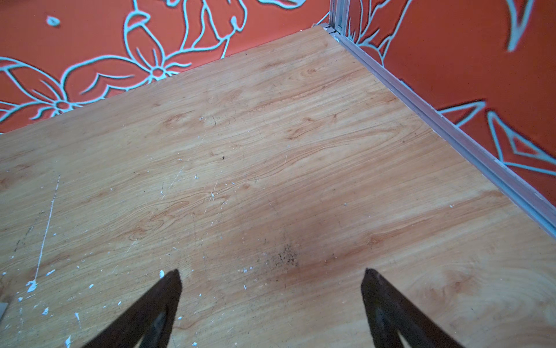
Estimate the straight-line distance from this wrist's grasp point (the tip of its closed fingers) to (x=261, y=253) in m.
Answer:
0.124

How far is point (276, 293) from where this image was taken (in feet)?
0.624

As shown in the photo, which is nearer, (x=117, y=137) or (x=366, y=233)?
(x=366, y=233)

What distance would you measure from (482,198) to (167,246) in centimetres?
35.5

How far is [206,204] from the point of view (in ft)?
0.837

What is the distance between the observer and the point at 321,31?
1.460 ft

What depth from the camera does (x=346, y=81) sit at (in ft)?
1.113

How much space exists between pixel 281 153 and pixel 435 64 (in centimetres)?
28.8

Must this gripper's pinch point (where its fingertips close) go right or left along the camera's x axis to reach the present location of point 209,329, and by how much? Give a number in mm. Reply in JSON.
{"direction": "left", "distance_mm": 58}

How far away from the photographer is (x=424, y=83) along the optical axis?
34.1 cm

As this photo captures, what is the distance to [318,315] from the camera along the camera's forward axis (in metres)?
0.176

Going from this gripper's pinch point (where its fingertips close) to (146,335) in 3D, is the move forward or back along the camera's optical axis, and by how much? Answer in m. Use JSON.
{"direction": "back", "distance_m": 0.021}

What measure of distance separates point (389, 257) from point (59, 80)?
67.6 centimetres

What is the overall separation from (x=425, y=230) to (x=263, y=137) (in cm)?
22.6

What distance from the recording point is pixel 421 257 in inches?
7.36

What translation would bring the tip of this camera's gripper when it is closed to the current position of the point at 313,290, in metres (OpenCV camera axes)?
(0.041, 0.059, 0.093)

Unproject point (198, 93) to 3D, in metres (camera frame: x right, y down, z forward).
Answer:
(-0.148, -0.142, 0.394)

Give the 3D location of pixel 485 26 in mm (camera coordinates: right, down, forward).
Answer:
(268, -166, 243)

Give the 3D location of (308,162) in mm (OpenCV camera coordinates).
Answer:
(50, -7, 264)

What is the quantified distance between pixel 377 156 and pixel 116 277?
344mm

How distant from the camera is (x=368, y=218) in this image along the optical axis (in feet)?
0.701

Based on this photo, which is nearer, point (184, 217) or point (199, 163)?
point (184, 217)

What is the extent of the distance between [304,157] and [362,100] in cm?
13.8

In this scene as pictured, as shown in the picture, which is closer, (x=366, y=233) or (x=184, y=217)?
(x=366, y=233)

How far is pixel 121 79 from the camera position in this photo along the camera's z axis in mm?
457

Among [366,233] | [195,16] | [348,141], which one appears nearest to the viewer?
[366,233]

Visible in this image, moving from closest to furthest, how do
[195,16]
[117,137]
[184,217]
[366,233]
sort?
[366,233] → [184,217] → [117,137] → [195,16]
